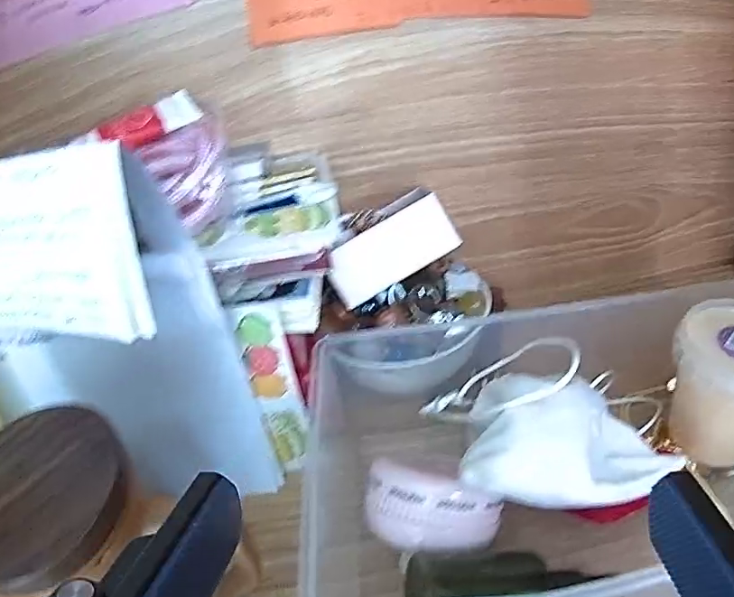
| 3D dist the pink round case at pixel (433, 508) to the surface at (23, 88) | 34 centimetres |
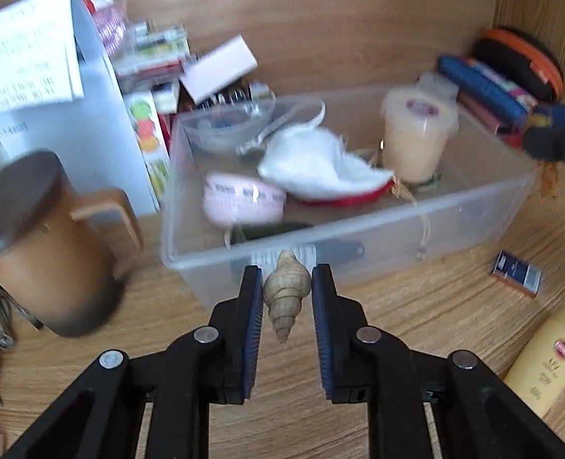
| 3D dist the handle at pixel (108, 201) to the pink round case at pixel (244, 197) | 9 centimetres |
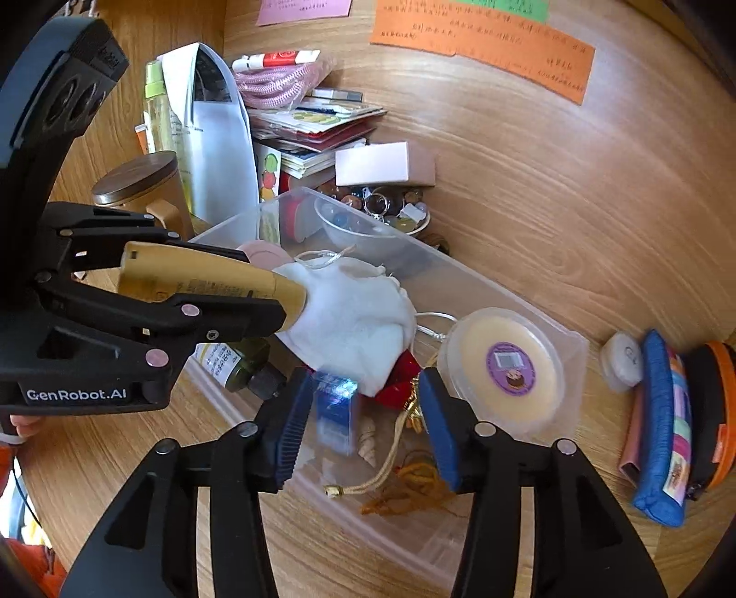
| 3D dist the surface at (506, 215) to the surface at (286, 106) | 23 centimetres |
